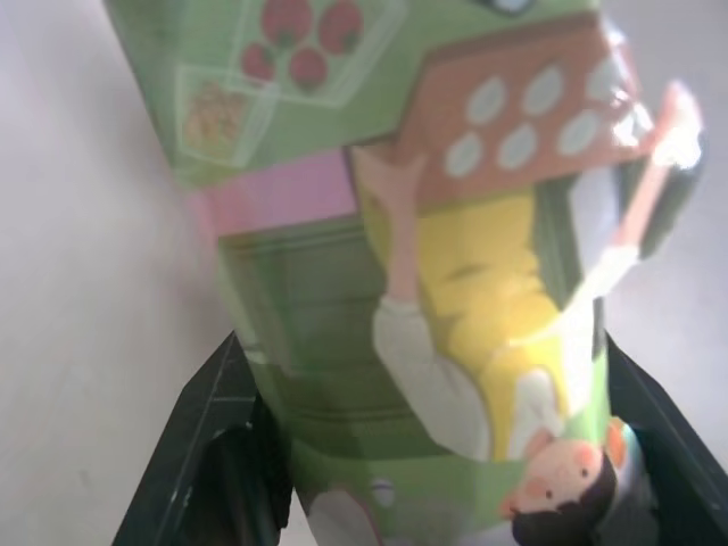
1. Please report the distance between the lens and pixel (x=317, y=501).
Roughly 0.064 m
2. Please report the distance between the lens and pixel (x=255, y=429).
Roughly 0.062 m
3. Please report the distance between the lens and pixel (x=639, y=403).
Roughly 0.068 m
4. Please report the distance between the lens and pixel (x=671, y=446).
Roughly 0.062 m
